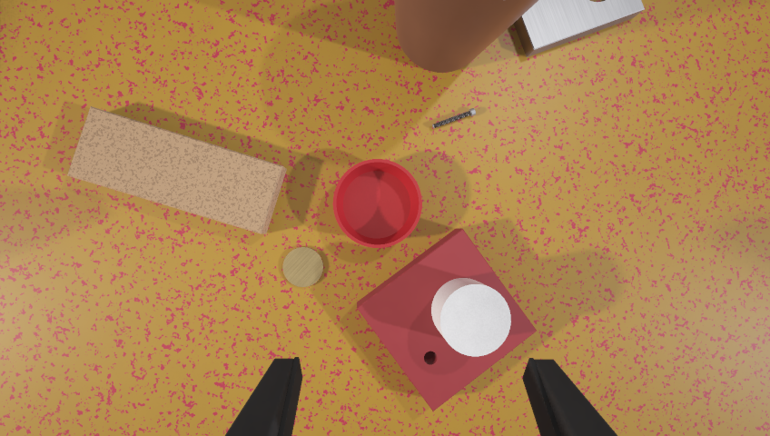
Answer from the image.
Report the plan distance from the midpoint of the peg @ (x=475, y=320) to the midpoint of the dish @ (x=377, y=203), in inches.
3.1 in
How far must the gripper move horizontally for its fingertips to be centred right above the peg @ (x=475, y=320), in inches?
1.6 in
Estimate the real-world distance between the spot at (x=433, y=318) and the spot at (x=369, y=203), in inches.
3.0 in
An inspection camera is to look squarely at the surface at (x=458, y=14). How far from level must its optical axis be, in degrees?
7°
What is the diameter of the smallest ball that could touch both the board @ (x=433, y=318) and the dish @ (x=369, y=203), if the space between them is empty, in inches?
0.6 in
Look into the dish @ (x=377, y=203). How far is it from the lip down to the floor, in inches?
0.5 in
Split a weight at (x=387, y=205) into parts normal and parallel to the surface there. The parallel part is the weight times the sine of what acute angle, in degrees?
0°
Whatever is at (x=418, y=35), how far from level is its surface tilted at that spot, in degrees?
83°
